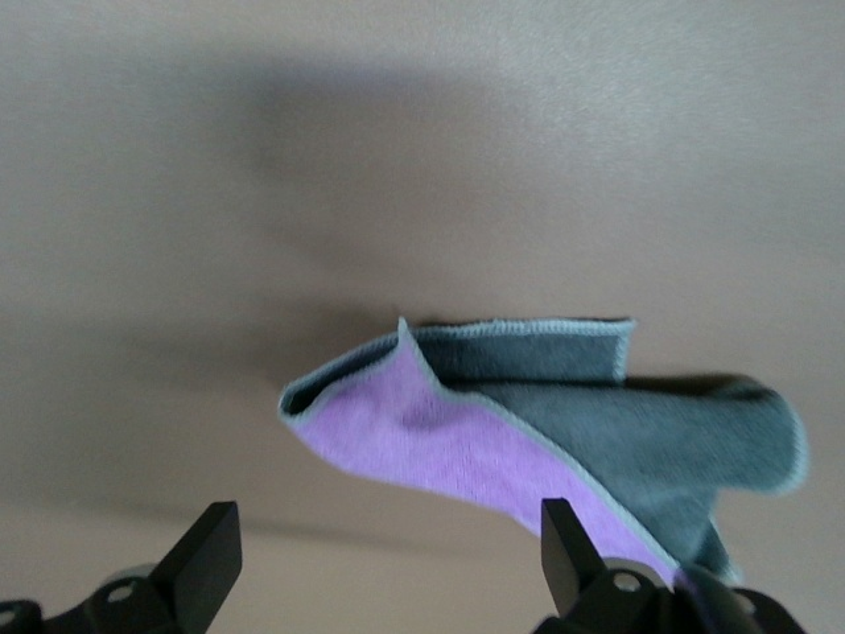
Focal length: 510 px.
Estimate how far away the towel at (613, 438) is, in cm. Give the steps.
True size ≈ 19.2 cm
Opposite edges: (352, 350), (775, 493)
Size in pixels = √((775 - 352)² + (493 - 350)²) = 447 px
Distance from the camera = focal length × true size / size in pixels = 510 × 19.2 / 447 = 21.9 cm
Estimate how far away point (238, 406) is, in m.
0.248
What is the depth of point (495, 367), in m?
0.228
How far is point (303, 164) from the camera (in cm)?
20.1
